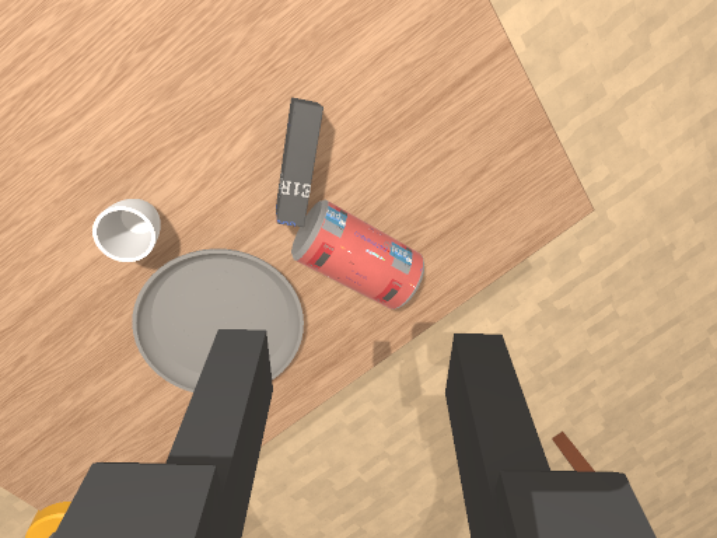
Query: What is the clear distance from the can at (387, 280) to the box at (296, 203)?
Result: 7 millimeters
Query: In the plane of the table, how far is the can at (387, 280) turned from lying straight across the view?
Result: 32°
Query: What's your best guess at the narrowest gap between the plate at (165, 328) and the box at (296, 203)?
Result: 51 millimeters
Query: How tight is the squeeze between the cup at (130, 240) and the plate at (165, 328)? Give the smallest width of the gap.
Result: 24 millimeters
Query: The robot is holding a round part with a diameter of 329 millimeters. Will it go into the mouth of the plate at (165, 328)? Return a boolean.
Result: False
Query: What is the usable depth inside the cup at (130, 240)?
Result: 51 millimeters
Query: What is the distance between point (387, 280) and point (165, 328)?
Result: 242 millimeters
